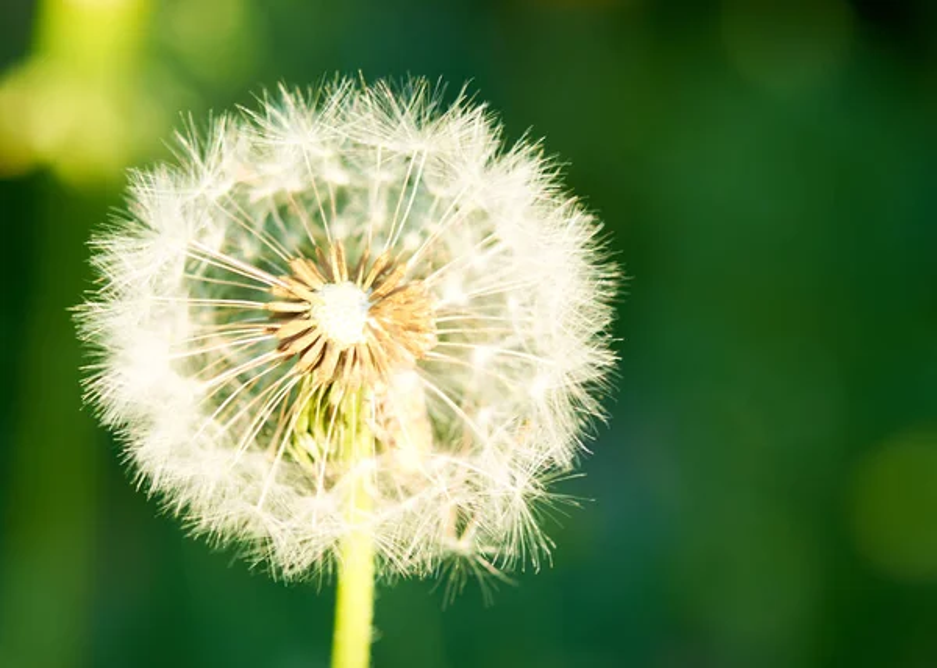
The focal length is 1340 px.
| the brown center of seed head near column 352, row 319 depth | 106 millimetres |
